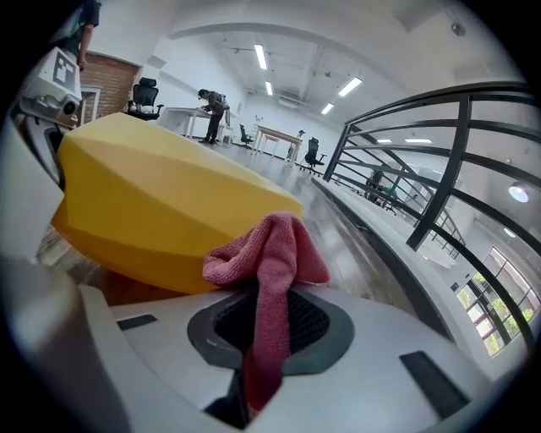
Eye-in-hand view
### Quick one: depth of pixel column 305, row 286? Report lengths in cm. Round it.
8 centimetres

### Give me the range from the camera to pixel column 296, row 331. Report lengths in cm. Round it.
7 centimetres

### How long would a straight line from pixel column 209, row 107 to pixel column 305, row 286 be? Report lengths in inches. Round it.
144 inches

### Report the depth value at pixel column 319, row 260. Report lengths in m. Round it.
0.10 metres

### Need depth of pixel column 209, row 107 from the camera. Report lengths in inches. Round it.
87 inches

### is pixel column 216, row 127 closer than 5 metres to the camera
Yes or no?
Yes

